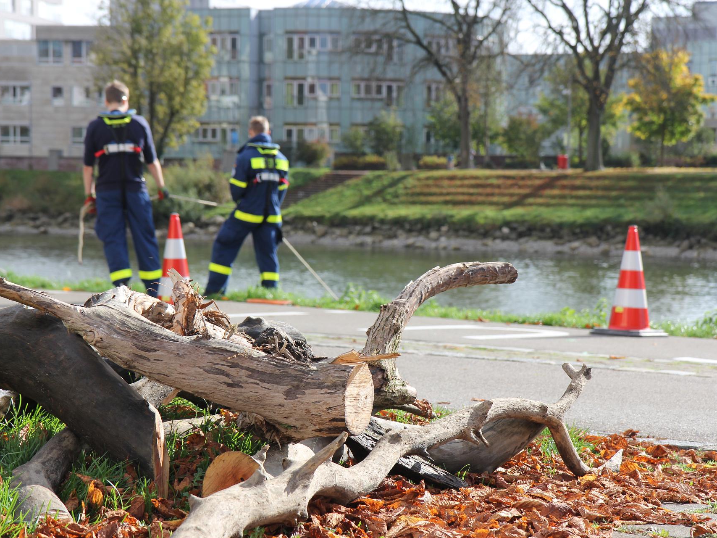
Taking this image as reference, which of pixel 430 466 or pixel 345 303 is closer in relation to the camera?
pixel 430 466

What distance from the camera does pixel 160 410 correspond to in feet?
12.7

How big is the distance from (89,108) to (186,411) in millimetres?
68377

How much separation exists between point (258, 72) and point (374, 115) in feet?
36.2

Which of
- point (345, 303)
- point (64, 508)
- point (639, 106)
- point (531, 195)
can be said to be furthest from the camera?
point (639, 106)

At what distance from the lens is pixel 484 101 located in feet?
185

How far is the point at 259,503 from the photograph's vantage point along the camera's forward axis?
2.60 m

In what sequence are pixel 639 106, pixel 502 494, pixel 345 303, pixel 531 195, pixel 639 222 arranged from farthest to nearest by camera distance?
pixel 639 106, pixel 531 195, pixel 639 222, pixel 345 303, pixel 502 494

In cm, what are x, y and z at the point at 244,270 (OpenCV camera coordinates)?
(-310, 4, 2208)

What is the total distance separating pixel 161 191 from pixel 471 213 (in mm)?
29611

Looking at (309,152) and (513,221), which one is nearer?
(513,221)

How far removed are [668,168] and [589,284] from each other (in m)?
27.2

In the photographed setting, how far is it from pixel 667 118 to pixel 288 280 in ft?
135

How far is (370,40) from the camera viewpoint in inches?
1754

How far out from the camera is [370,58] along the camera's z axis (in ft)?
168

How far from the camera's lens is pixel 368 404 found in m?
3.10

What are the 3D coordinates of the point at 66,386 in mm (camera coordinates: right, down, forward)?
(-1136, 456, 3160)

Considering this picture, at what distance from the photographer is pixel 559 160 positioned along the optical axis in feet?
159

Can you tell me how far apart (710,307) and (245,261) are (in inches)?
563

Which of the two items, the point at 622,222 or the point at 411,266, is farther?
the point at 622,222

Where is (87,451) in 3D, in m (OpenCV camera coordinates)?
(-1.08, 0.73, 3.24)

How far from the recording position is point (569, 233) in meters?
35.2

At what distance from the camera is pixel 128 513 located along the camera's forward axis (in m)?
2.83
